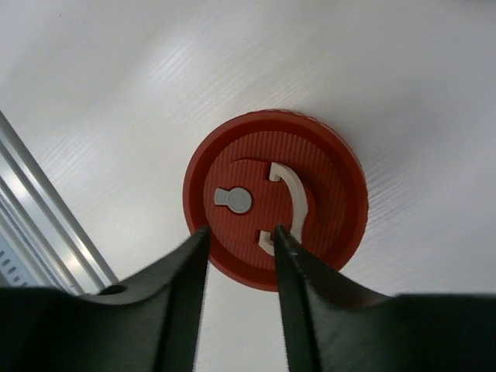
Query: How far is the white handle at (280, 170) displaced sideways from the gripper fingers?
Result: 23 millimetres to the right
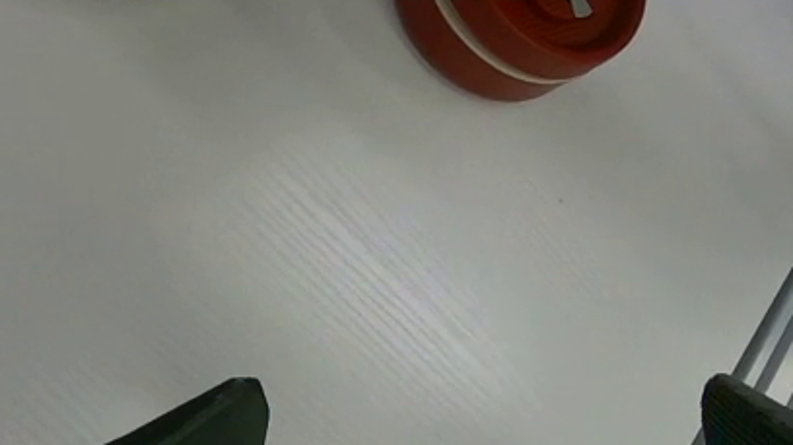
Query: How far is the round red lid at (554, 14) displaced sideways from the gripper fingers?
Result: 34 millimetres to the right
